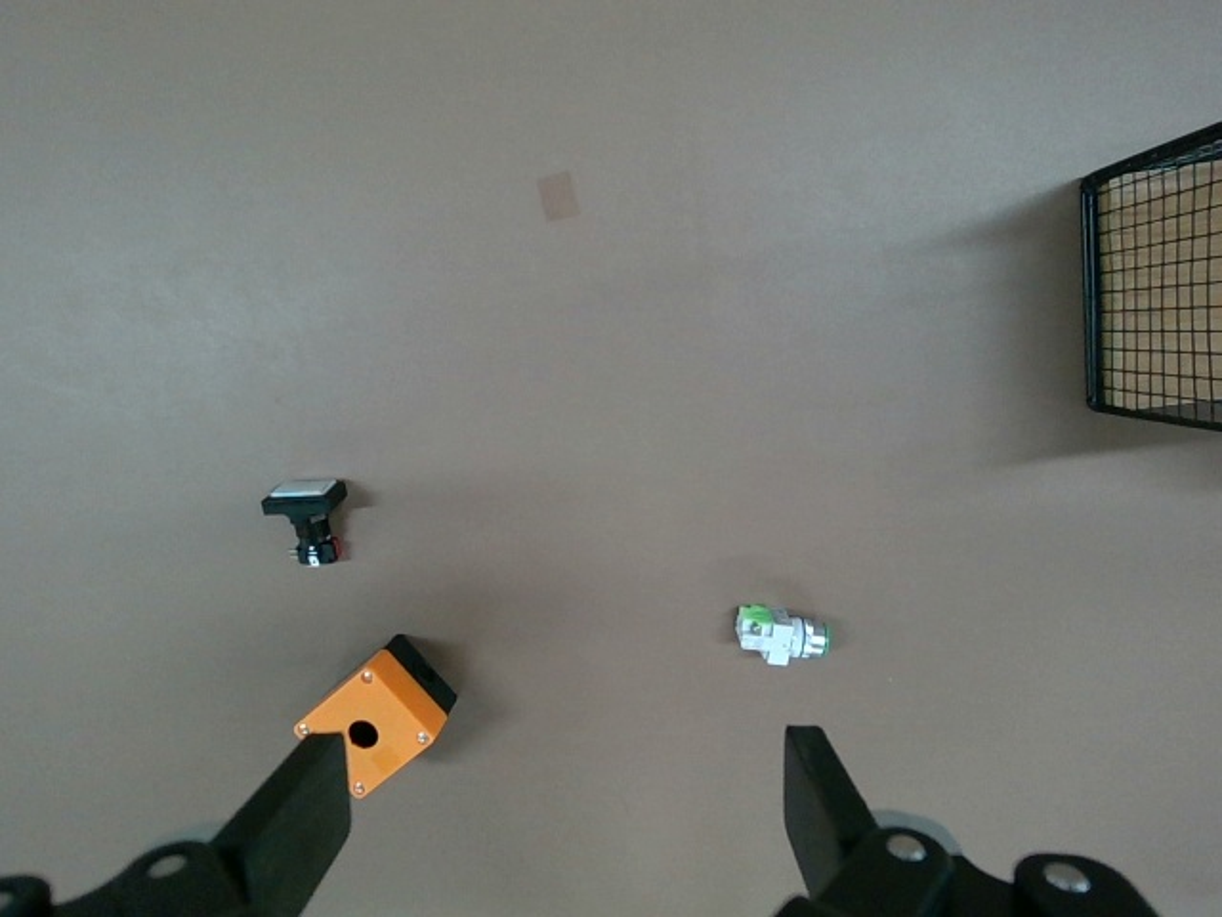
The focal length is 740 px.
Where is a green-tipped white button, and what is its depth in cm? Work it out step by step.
Position in the image: (783, 633)
Endpoints: (735, 630), (829, 647)
Span in the image = √((829 − 735)² + (647 − 630)²) = 96 px
True span ≈ 6.9 cm
Depth = focal length × true span / span in the image = 740 × 6.9 / 96 = 53.2 cm
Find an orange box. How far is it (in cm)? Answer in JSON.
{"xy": [377, 715], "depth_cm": 51.6}
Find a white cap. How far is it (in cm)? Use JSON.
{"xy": [306, 514], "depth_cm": 52.6}
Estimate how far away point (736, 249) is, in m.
0.51
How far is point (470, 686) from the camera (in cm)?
57.9
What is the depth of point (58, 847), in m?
0.63
